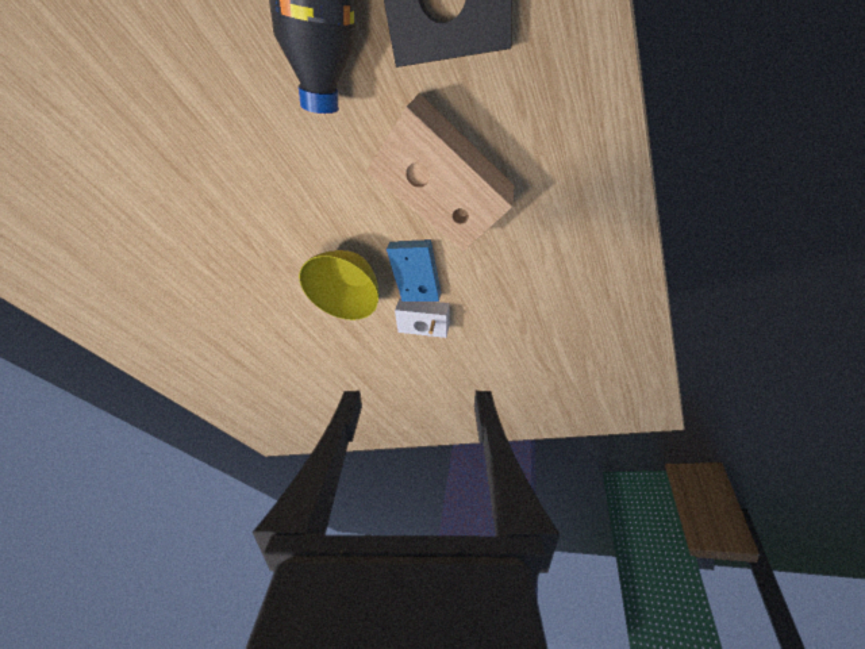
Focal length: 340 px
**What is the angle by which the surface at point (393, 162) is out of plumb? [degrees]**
90

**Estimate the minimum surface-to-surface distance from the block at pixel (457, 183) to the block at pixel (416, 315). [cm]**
10.9

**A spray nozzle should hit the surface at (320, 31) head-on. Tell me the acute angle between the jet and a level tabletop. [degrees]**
56

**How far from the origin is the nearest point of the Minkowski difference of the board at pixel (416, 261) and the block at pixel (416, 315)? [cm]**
0.9

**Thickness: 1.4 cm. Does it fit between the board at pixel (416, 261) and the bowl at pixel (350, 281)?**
Yep

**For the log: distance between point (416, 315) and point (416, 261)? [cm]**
7.8

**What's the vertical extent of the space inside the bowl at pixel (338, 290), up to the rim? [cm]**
4.1

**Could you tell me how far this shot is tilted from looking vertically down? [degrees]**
47

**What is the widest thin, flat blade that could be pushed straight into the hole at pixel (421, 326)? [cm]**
2.1

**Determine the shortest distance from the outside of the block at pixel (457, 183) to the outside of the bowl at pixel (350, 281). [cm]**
9.4

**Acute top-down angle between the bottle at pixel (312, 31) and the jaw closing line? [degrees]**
80

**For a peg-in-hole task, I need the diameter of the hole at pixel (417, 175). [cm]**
2.1

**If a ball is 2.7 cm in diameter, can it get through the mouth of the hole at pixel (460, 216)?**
Nope

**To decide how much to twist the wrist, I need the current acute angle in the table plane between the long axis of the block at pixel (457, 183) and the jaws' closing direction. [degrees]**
39

